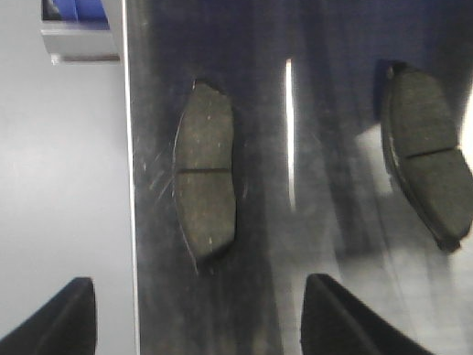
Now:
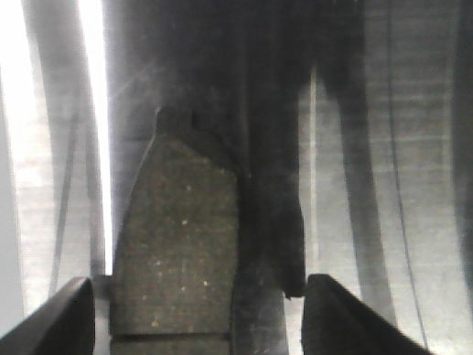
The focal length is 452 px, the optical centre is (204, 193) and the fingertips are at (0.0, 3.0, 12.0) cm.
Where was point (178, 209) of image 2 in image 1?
[206, 112]
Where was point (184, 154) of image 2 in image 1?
[208, 89]
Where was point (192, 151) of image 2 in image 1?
[211, 88]
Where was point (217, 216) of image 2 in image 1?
[223, 115]
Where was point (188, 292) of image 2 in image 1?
[211, 149]
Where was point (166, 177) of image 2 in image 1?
[200, 99]
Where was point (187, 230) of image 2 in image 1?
[210, 121]
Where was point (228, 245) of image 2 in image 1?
[228, 127]
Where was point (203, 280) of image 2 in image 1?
[218, 143]
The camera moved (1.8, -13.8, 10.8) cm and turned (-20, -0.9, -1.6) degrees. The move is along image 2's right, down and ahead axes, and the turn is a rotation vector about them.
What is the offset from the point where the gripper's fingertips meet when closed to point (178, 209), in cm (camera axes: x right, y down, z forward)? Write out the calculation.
Match in image 1: (206, 112)
Lens distortion: small
Corrected for the turn = (206, 112) rotated by (20, 0.9, 1.6) degrees = (219, -69)
Disparity in y = -69 - 209 = -278 px
Pixels from centre = -69 - 193 = -262 px
Depth = (focal length · move down - pixels from centre · move ahead) / disparity = (452 · (-13.8) - (-262) · 10.8) / (-278) = (-6237.6 - (-2829.6)) / (-278) = -3408 / (-278) = 12.3 cm
Right of the camera = (x - centre x) · depth / focal length = (178 - 204) · 12.3 / 452 = -0.7 cm
Down from the camera = (y - centre y) · depth / focal length = (209 - 193) · 12.3 / 452 = 0.4 cm
From the fingertips = (right, down, depth) - fingertips = (-0.7, 0.4, 12.3) - (0.0, 3.0, 12.0) = (-0.7, -2.6, 0.3) cm
Is that point where the fingertips would close? no
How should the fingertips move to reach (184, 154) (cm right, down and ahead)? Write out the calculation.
Match in image 1: (208, 89)
Lens distortion: small
Corrected for the turn = (208, 89) rotated by (20, 0.9, 1.6) degrees = (222, -100)
Disparity in y = -100 - 154 = -254 px
Pixels from centre = -100 - 193 = -293 px
Depth = (focal length · move down - pixels from centre · move ahead) / disparity = (452 · (-13.8) - (-293) · 10.8) / (-254) = (-6237.6 - (-3164.4)) / (-254) = -3073.2 / (-254) = 12.1 cm
Right of the camera = (x - centre x) · depth / focal length = (184 - 204) · 12.1 / 452 = -0.5 cm
Down from the camera = (y - centre y) · depth / focal length = (154 - 193) · 12.1 / 452 = -1.0 cm
From the fingertips = (right, down, depth) - fingertips = (-0.5, -1.0, 12.1) - (0.0, 3.0, 12.0) = (-0.5, -4.0, 0.1) cm
Is that point where the fingertips would close? no
